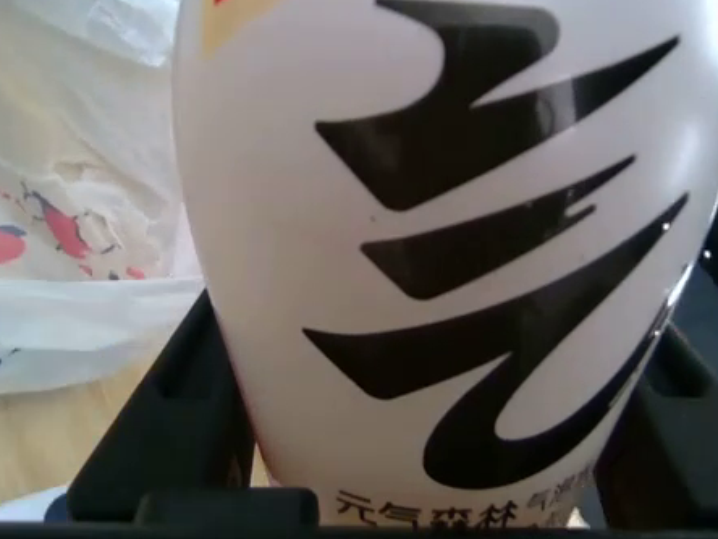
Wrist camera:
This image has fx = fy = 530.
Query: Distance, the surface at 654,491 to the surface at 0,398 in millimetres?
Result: 269
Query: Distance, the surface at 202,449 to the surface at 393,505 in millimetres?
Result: 30
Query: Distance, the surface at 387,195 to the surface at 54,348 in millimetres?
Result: 208
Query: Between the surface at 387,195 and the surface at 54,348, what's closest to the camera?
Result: surface at 387,195
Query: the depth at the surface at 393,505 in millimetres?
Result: 80
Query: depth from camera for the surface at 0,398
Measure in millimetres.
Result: 245
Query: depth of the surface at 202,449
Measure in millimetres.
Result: 73
